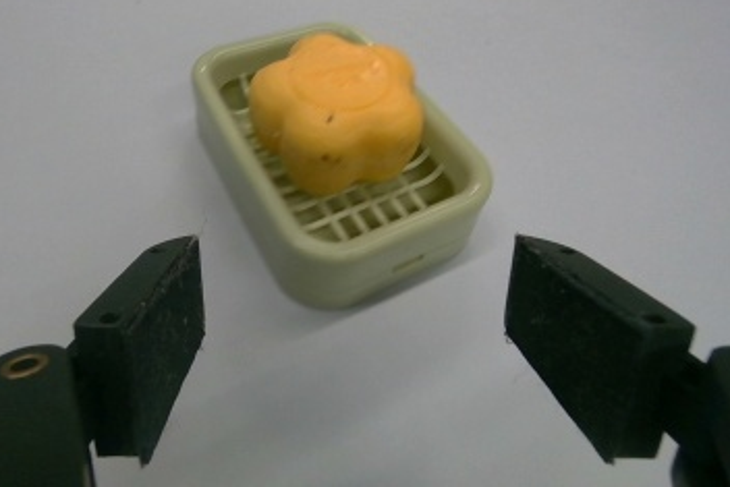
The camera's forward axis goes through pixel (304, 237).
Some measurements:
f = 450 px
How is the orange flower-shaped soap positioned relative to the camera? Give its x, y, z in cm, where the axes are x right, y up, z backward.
(1.1, 4.4, -15.0)
